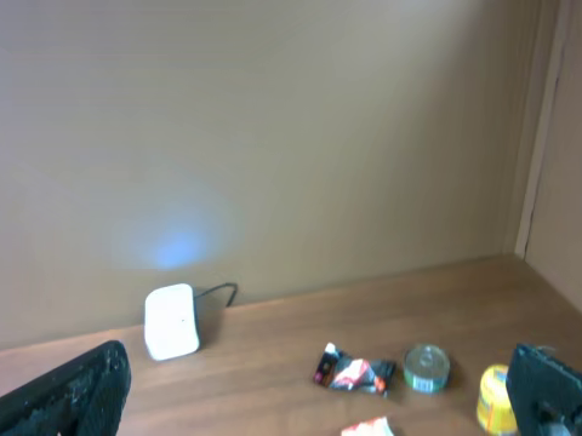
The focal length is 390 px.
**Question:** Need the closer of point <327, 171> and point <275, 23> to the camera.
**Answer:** point <275, 23>

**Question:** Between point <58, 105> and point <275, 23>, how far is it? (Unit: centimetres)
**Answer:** 39cm

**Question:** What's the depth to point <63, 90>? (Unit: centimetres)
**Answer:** 68cm

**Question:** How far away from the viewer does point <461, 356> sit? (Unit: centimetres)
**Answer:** 68cm

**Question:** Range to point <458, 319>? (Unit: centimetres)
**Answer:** 76cm

